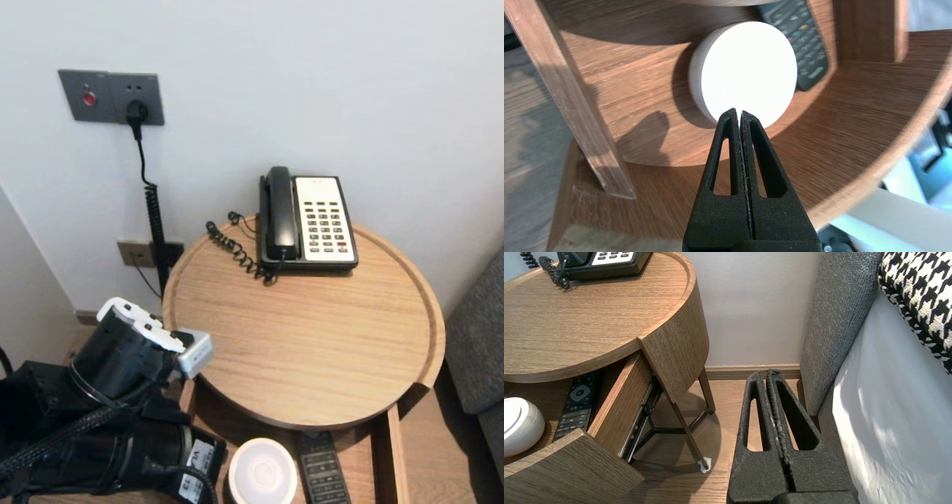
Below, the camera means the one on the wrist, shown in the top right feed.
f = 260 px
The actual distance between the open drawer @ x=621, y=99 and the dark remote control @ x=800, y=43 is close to 151 millimeters.
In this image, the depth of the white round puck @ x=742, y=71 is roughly 165 millimeters.
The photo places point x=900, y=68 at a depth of 217 millimeters.
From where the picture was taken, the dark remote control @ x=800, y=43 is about 220 millimeters away.
